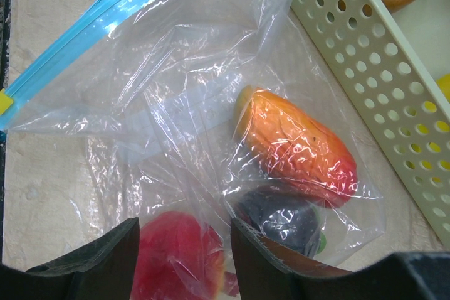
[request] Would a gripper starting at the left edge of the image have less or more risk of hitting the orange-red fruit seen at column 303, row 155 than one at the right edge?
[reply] less
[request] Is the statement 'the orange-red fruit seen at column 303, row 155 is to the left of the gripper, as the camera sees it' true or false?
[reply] false
